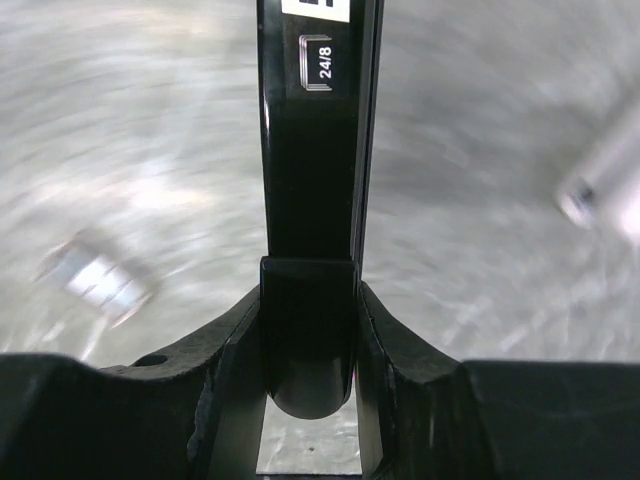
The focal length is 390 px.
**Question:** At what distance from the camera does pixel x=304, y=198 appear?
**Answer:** roughly 0.105 meters

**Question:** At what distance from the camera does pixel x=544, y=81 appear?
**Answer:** roughly 0.230 meters

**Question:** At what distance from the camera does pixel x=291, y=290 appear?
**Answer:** roughly 0.114 meters

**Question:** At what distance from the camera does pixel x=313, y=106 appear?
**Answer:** roughly 0.096 meters

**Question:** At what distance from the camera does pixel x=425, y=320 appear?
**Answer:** roughly 0.287 meters

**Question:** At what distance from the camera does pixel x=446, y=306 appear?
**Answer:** roughly 0.284 meters

